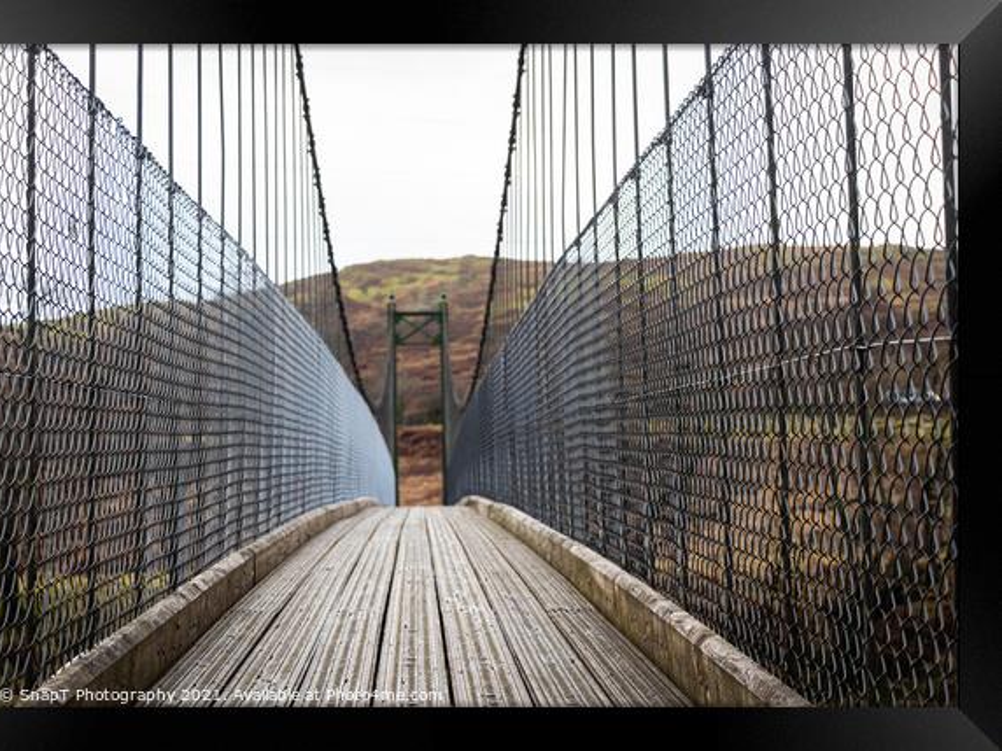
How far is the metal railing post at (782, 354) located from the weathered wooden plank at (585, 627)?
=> 1.17 meters
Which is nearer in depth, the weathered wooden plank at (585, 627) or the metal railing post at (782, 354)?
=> the metal railing post
